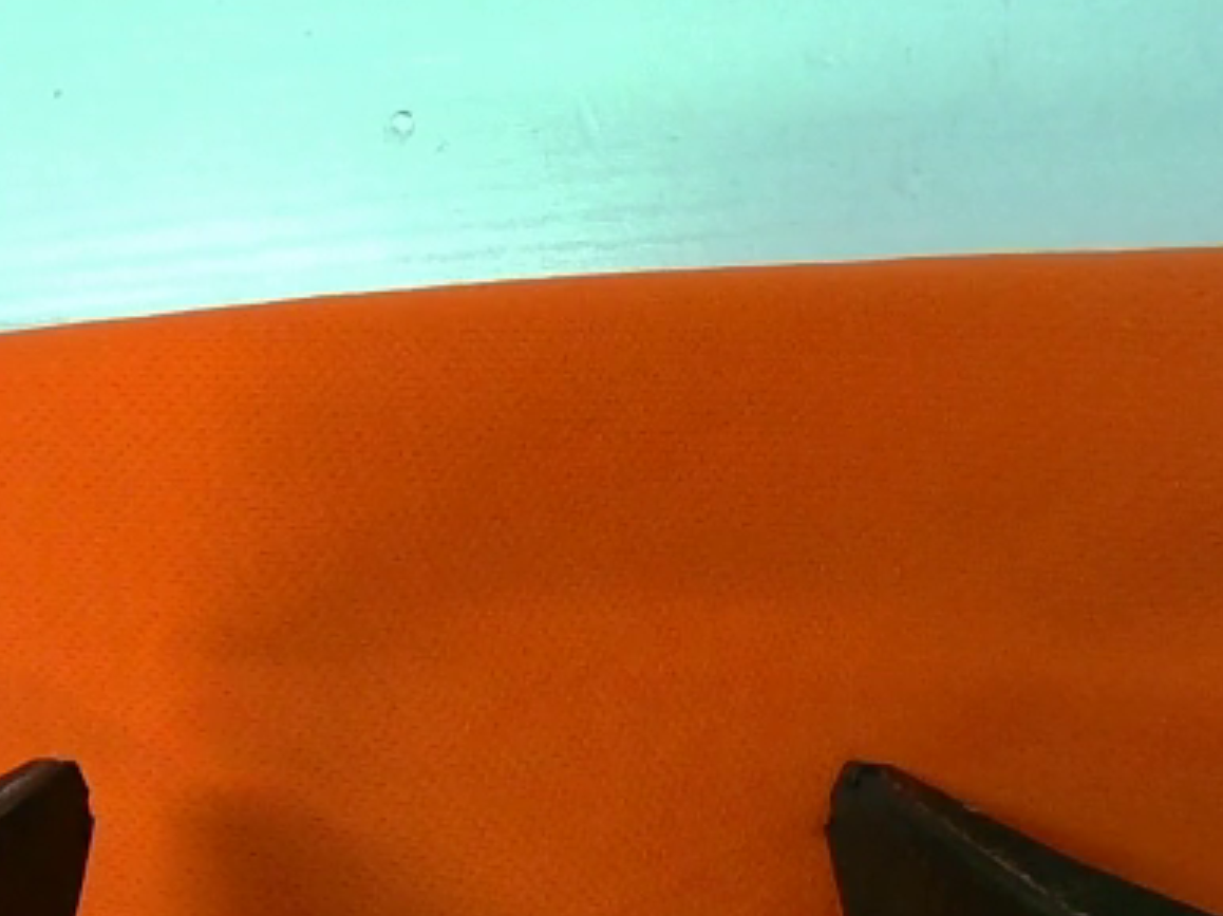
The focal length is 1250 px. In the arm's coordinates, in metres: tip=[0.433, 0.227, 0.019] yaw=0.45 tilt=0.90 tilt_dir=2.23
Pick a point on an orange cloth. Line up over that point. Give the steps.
Orange cloth: at (457, 629)
Where the gripper would land: (454, 789)
Gap right in the picture ~ 0.000 m
Gap up in the picture ~ 0.020 m
Picture right, in the arm's axes = (cos(yaw), sin(yaw)) = (cos(0.45), sin(0.45)) = (0.900, 0.435)
Picture up, in the arm's axes = (-sin(yaw), cos(yaw)) = (-0.435, 0.900)
Move = gap right * picture right + gap up * picture up = 0.000 * (0.900, 0.435) + 0.020 * (-0.435, 0.900) = (-0.009, 0.018) m
Goal = tip + move = (0.433, 0.227) + (-0.009, 0.018) = (0.424, 0.245) m
Distance to move = sqrt((-0.009)**2 + 0.018**2) = 0.02012 m
Already lined up (within 0.02 m)? 0.02012 >= 0.02, so no
